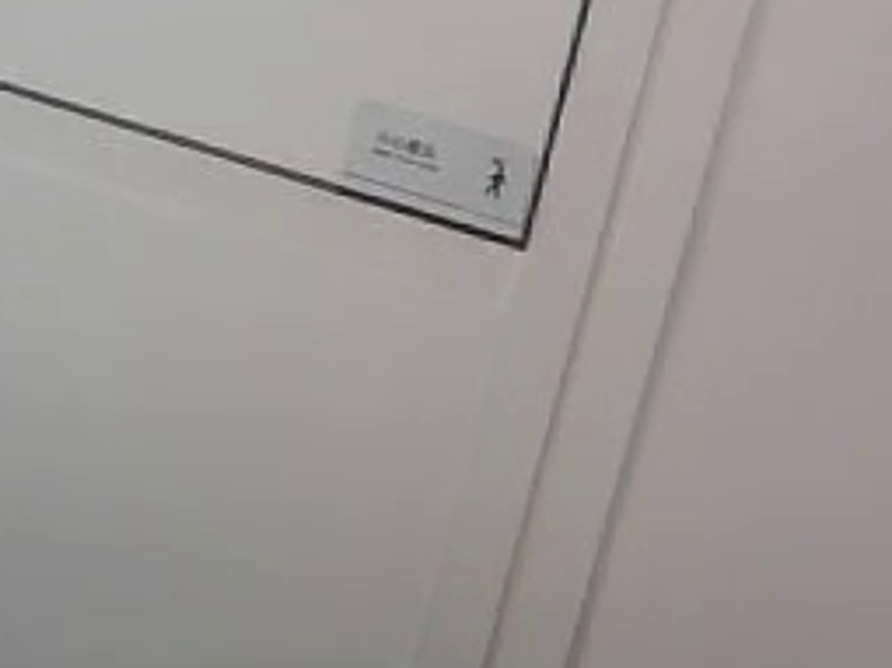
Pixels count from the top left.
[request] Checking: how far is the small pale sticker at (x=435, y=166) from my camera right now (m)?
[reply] 1.237 m
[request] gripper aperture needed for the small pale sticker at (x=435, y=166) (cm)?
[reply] 6.5 cm
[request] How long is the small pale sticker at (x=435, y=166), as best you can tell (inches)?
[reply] 5.6 in
